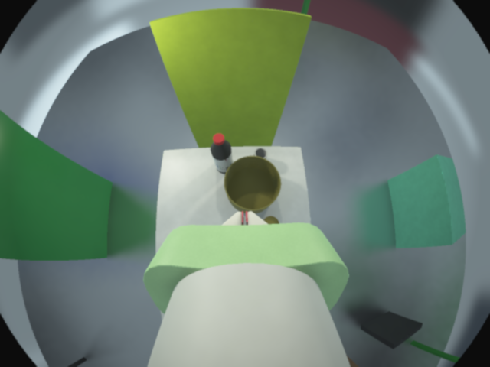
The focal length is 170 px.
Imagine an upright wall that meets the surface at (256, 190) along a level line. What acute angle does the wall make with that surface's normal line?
roughly 0 degrees

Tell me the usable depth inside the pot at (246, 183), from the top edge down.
roughly 9.0 cm

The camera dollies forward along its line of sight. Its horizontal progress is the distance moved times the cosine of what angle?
roughly 73 degrees

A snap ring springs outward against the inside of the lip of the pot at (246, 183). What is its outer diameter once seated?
roughly 16.3 cm

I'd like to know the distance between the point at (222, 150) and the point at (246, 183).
roughly 17.2 cm

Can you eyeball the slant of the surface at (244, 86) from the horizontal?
roughly 90 degrees

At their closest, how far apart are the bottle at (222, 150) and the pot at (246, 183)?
roughly 1.6 cm

